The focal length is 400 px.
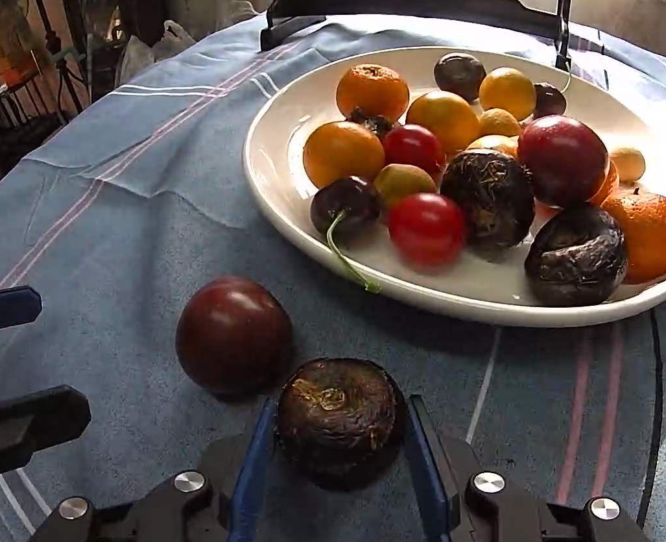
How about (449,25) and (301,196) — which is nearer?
(301,196)

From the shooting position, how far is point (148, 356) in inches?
6.09

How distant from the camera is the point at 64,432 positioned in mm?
93

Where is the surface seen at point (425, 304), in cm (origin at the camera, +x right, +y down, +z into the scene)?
(2.8, 1.0, 12.0)

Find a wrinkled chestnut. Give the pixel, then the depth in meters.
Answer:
(338, 422), 0.107 meters

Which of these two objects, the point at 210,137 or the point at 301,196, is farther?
the point at 210,137

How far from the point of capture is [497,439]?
4.64 inches

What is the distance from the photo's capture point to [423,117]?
19.6 centimetres

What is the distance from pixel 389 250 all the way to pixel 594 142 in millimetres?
99

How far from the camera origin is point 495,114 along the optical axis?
20.1 centimetres

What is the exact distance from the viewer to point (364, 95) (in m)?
0.223

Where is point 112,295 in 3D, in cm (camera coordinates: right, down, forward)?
(-11.2, 1.0, 18.2)

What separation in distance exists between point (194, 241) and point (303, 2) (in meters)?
0.418

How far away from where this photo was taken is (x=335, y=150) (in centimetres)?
17.9

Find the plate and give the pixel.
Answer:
(273, 188)

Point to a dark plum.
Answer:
(233, 336)

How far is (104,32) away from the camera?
1266mm

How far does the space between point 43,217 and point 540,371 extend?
13.13 inches

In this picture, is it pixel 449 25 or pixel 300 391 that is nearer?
pixel 300 391

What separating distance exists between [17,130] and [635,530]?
3686 millimetres
